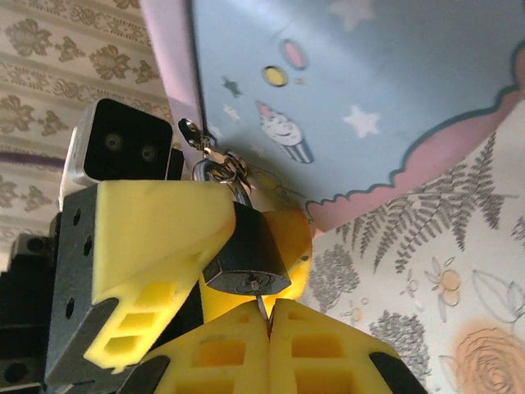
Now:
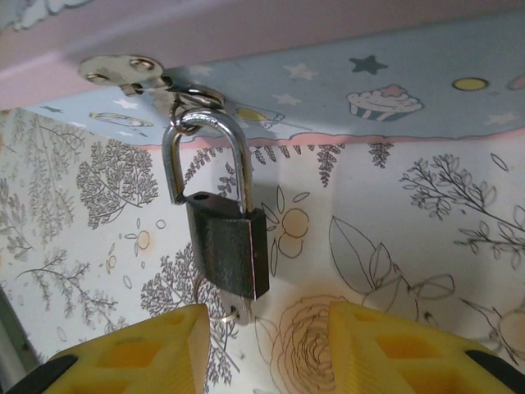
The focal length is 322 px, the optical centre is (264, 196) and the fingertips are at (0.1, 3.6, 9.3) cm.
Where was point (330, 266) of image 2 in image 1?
[482, 307]
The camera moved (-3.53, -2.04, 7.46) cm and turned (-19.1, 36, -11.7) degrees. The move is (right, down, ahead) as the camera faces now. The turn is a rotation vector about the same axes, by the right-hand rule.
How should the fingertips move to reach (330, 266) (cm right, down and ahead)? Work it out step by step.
Match in image 1: (482, 307)
Lens distortion: small
With the camera's turn undone = (482, 307) rotated by (19.1, -36, 11.7) degrees = (238, 199)
Parallax in x = 238 - 330 = -92 px
Pixels from centre = 238 - 264 = -26 px
Depth = (focal length * move right - pixels from centre * move ahead) / parallax = (322 * (-3.53) - (-26) * 7.46) / (-92) = (-1136.66 - (-193.96)) / (-92) = -942.7 / (-92) = 10.2 cm
Right of the camera = (x - centre x) * depth / focal length = (330 - 264) * 10.2 / 322 = 2.1 cm
Down from the camera = (y - centre y) * depth / focal length = (266 - 196) * 10.2 / 322 = 2.2 cm
Offset = (right, down, depth) - fingertips = (2.1, 2.2, 10.2) - (0.1, 3.6, 9.3) = (2.0, -1.4, 0.9) cm
Between the fingers? maybe
